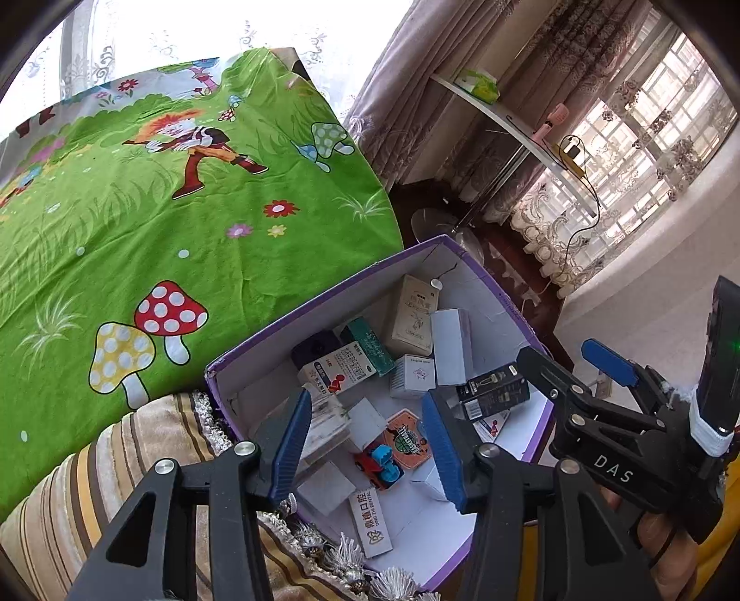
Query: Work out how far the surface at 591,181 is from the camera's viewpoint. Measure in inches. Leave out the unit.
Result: 35.4
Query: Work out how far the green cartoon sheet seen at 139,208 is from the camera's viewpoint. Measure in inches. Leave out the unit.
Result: 8.1
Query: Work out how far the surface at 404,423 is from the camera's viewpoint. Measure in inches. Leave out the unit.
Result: 11.8
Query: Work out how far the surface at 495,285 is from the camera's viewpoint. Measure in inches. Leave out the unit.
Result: 12.5
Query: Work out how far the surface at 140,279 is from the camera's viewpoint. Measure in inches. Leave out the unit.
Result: 7.1
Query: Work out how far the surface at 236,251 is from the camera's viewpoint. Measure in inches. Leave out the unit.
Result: 8.8
